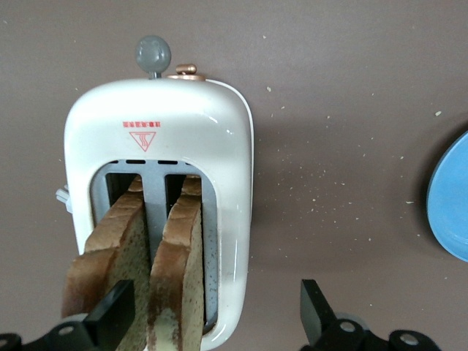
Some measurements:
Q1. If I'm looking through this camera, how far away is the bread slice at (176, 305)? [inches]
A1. 5.5

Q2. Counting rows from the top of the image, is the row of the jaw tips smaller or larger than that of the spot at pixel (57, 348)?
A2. Smaller

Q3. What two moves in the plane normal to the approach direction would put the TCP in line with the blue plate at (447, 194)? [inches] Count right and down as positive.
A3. (10.5, -1.1)

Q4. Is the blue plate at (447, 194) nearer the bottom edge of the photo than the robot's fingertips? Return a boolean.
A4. False

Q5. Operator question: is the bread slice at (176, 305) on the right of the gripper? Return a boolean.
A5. False

